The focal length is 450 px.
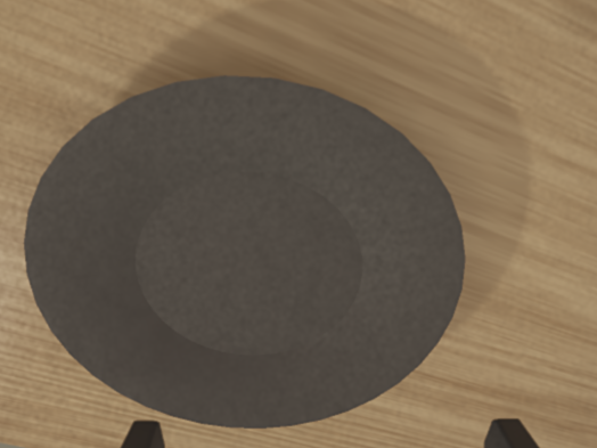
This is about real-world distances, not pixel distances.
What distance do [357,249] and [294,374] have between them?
68mm

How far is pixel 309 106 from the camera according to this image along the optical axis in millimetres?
133

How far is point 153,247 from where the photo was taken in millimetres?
170

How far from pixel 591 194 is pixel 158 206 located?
15.7 cm

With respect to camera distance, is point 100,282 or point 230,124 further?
point 100,282

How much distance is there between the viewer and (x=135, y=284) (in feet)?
0.58

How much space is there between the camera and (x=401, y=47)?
0.463 ft

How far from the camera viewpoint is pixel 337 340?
19.4 cm

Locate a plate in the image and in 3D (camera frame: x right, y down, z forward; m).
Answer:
(244, 252), at (-0.021, 0.011, 0.172)

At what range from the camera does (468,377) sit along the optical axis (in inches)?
8.61

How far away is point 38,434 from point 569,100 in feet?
0.93

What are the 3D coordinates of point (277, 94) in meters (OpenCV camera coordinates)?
(-0.006, -0.037, 0.130)

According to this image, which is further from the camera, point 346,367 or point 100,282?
point 346,367

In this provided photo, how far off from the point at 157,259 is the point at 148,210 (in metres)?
0.02

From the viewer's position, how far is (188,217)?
0.16m

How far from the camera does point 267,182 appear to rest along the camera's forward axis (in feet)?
0.52

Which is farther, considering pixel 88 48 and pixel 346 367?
pixel 346 367

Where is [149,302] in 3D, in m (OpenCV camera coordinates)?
(-0.061, 0.032, 0.183)
